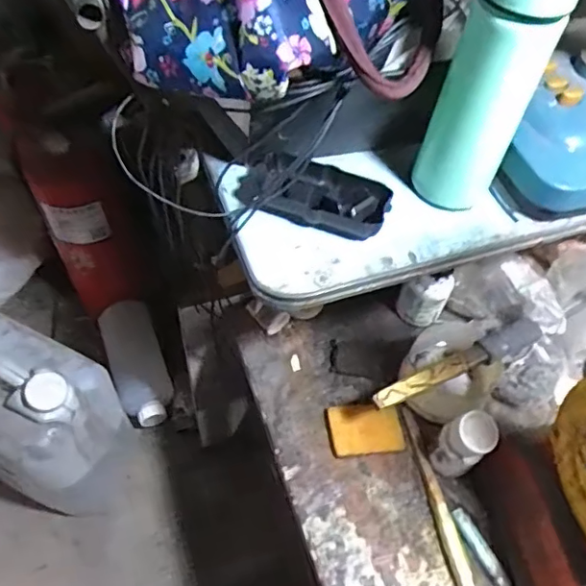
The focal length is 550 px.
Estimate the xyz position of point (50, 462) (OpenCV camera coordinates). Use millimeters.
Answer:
(-280, 196, 637)

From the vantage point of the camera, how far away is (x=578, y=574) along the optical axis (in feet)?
1.386

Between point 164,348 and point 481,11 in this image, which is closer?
point 481,11

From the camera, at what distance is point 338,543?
499 millimetres

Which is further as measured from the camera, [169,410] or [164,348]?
[164,348]

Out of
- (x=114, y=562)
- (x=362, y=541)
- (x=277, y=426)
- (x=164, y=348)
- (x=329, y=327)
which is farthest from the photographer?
(x=164, y=348)

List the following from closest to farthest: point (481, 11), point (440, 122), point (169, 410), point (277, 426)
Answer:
point (481, 11) → point (440, 122) → point (277, 426) → point (169, 410)

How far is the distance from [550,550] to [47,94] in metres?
0.798

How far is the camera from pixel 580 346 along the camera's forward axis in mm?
603

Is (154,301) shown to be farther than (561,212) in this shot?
Yes

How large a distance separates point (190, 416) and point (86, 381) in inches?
10.62

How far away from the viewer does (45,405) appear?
619mm

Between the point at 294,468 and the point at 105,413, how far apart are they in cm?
30.1

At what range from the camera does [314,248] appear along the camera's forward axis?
0.444 m

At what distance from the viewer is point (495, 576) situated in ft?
1.605

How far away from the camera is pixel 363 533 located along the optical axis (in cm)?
50.5

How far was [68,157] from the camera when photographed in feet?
2.395

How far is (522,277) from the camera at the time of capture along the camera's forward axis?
1.873 feet

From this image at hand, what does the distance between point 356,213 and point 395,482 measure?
269 millimetres

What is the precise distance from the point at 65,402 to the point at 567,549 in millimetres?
530

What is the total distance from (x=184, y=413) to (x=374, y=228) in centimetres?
58.1

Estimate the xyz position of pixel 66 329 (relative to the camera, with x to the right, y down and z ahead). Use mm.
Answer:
(-428, 70, 1044)

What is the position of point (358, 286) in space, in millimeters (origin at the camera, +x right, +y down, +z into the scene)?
(52, -5, 436)
